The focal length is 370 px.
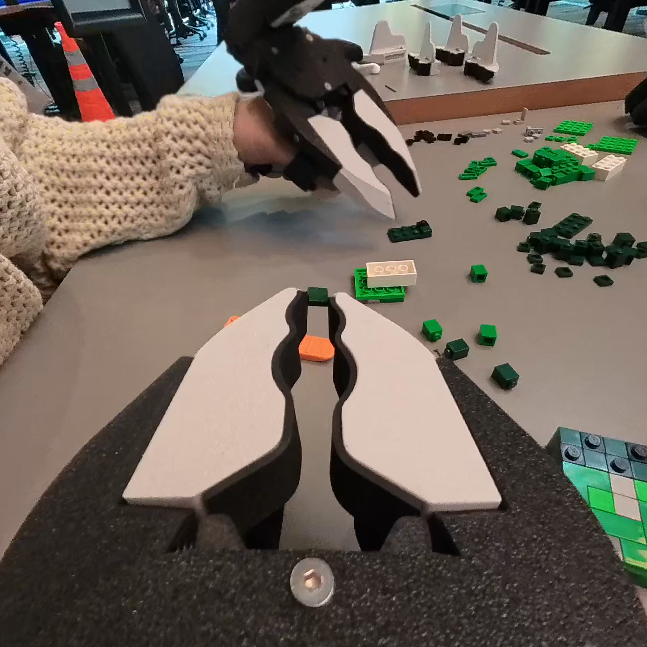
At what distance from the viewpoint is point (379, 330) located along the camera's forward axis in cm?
10.5

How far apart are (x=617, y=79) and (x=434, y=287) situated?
1.518 ft

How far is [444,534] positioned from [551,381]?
0.172 meters

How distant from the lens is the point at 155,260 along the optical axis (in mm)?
312

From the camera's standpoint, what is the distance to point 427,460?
0.070 m

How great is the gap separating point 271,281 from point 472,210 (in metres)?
0.189

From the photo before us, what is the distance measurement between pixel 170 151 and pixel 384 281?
208mm

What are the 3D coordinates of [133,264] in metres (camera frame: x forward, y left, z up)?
(0.312, 0.160, 0.050)

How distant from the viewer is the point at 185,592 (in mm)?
48

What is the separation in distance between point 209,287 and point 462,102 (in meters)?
0.423

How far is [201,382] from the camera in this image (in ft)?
0.282

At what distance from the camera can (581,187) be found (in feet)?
1.122

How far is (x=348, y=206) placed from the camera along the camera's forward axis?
0.352m

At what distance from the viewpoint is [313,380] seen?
0.212 m

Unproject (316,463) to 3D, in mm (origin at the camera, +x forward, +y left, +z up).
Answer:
(177, 4, -66)

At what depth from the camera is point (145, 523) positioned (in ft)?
0.193

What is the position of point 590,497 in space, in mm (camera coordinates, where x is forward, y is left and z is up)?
(143, -100, -65)

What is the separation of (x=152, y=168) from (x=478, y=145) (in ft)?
1.139
